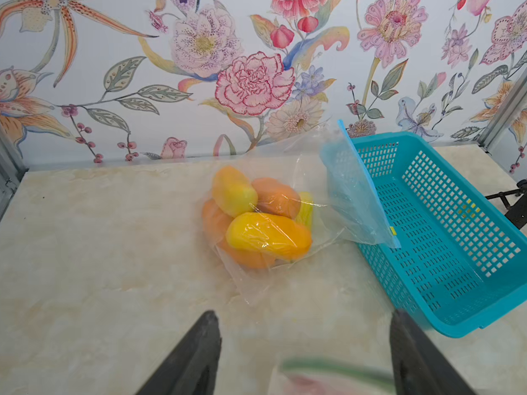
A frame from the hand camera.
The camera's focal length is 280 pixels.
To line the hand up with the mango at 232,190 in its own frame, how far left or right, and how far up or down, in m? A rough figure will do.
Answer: 0.10 m to the left and 0.12 m down.
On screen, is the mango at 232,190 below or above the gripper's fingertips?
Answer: Above.
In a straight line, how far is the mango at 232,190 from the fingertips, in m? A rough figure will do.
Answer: 0.32 m.
